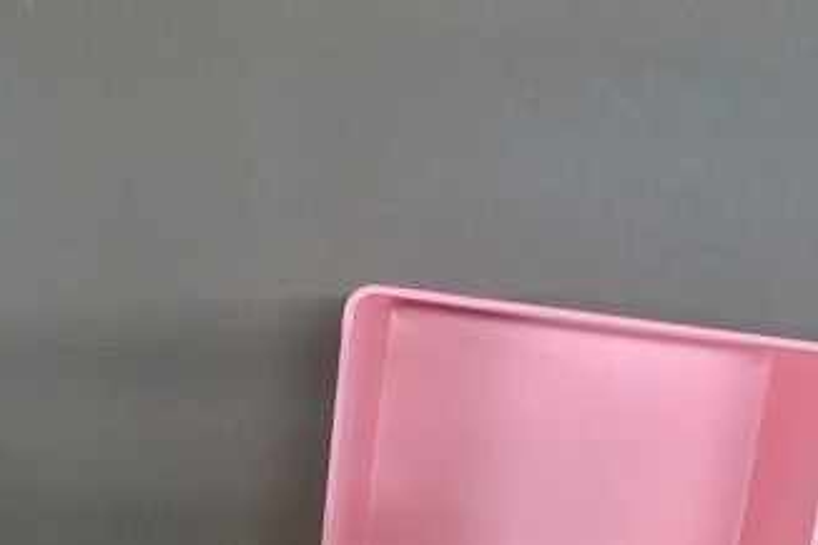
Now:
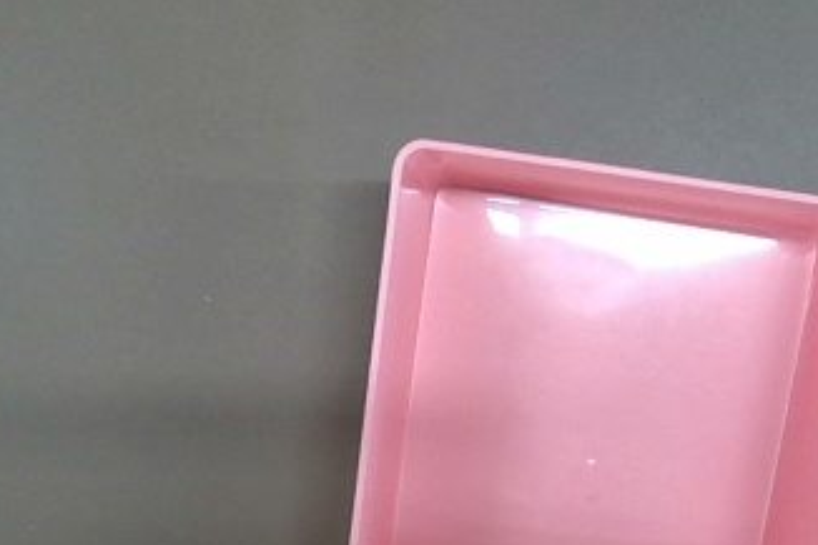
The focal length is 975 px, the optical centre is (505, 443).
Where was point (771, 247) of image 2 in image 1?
[725, 364]
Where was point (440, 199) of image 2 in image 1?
[394, 327]
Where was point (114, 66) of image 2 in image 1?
[63, 186]
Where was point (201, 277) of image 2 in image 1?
[158, 394]
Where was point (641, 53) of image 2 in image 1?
[594, 171]
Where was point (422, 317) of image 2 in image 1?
[380, 431]
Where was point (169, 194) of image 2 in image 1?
[123, 312]
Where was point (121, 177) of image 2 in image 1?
[74, 295]
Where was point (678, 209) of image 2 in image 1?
[632, 331]
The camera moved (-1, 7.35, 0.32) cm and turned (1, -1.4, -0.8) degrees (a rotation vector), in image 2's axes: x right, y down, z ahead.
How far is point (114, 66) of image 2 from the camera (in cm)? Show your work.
Match in image 1: (63, 186)
Lens distortion: small
Corrected for the turn = (63, 186) rotated by (-1, 1.4, 0.8) degrees = (97, 201)
Shift in y = 201 - 66 = 135 px
Pixels from centre = 201 - 443 = -242 px
Depth = (focal length * move down - pixels from centre * move ahead) / shift = (975 * 7.35 - (-242) * 0.32) / 135 = (7166.25 - (-77.44)) / 135 = 7243.69 / 135 = 53.7 cm
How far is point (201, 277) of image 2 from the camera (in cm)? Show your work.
Match in image 1: (158, 394)
Lens distortion: small
Corrected for the turn = (158, 394) rotated by (-1, 1.4, 0.8) degrees = (185, 407)
Shift in y = 407 - 277 = 130 px
Pixels from centre = 407 - 443 = -36 px
Depth = (focal length * move down - pixels from centre * move ahead) / shift = (975 * 7.35 - (-36) * 0.32) / 130 = (7166.25 - (-11.52)) / 130 = 7177.77 / 130 = 55.2 cm
